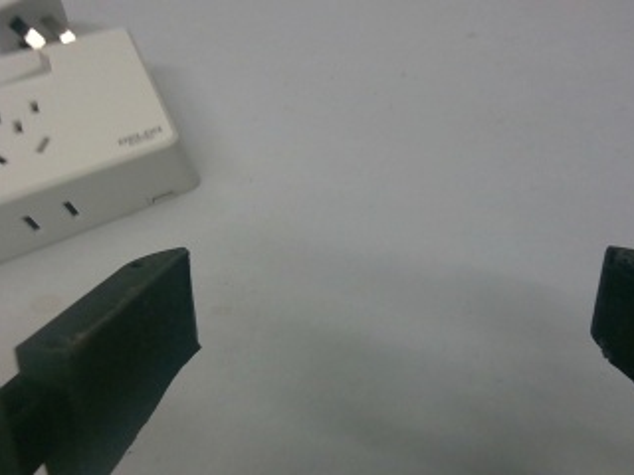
Question: How far away does the point at x=254, y=161 sit from the point where this was shot, in centimetres?
Answer: ~18 cm.

Question: Am I right that the point at x=446, y=307 is closer to the camera than the point at x=541, y=99, or not? (Y/N)
Answer: Y.

Question: Need depth of the point at x=363, y=141 from the camera. Give it in centimetres.
Answer: ~19 cm.

Question: Need depth of the point at x=363, y=335 from the camera. Give it in centimetres.
Answer: ~13 cm.

